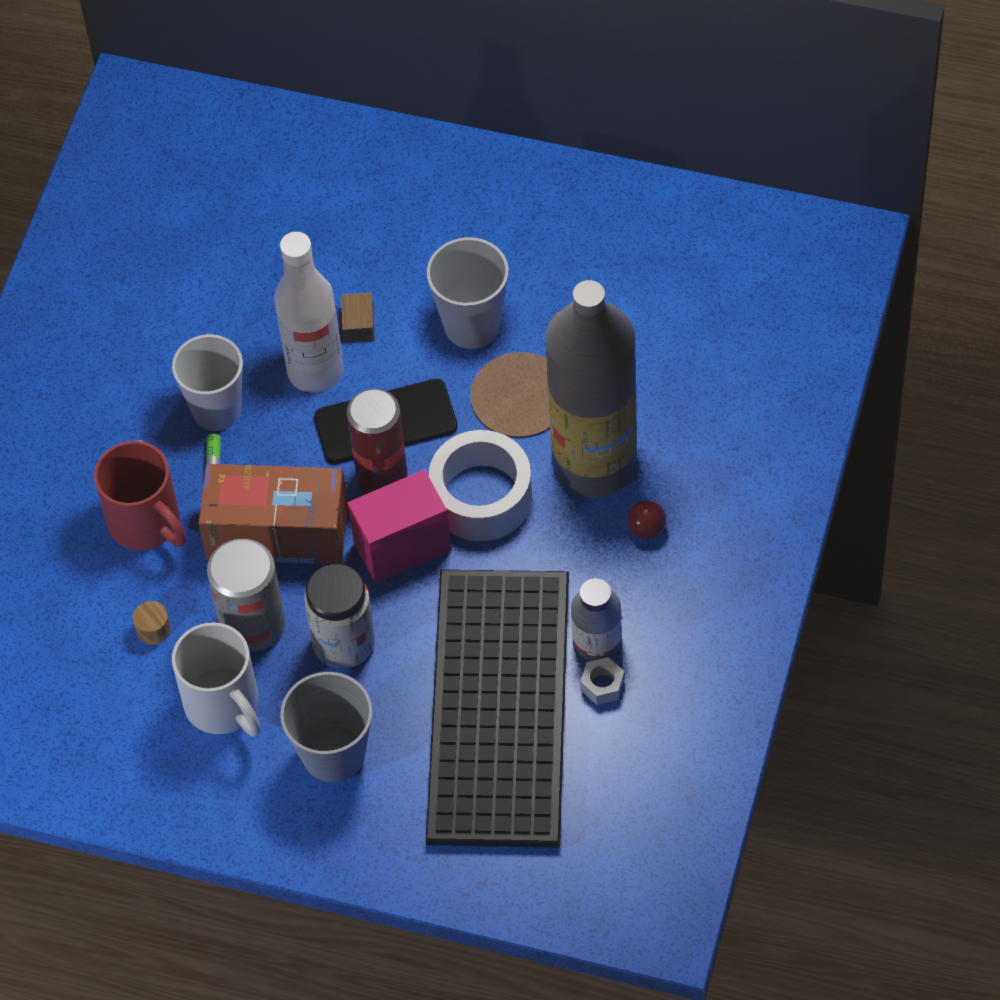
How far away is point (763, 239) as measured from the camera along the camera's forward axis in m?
3.778

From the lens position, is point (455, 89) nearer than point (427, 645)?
No

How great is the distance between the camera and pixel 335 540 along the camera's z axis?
11.663 ft

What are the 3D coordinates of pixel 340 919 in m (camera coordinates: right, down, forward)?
(-0.196, 0.516, 4.347)

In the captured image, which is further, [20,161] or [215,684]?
[20,161]

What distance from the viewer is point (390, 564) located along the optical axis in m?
3.567

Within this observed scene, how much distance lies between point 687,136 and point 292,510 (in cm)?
61.4

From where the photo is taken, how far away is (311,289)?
3.563 m

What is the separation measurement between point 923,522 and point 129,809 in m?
1.477

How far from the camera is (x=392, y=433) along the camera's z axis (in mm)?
3537

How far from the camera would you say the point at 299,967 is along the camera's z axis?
14.165 ft

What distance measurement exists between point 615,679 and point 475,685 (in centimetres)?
13.9

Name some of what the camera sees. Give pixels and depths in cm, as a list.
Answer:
- ball (646, 519): 356.7 cm

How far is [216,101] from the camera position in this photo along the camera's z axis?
12.797 ft

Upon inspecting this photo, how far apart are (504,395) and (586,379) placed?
0.269m

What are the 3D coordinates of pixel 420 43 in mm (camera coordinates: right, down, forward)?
(-85, -486, 3762)

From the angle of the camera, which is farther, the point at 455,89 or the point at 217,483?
the point at 455,89

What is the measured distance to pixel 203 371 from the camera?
367.7cm
